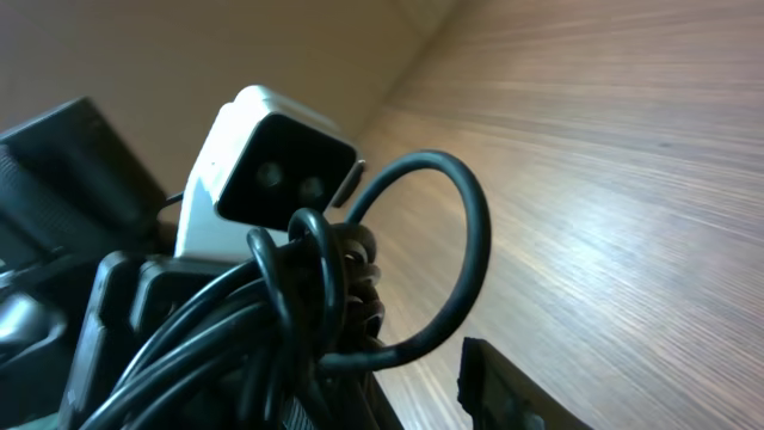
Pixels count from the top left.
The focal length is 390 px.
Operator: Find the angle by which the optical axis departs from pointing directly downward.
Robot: Roughly 59 degrees
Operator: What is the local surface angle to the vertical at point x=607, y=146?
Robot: Roughly 90 degrees
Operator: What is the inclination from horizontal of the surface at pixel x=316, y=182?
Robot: Roughly 77 degrees
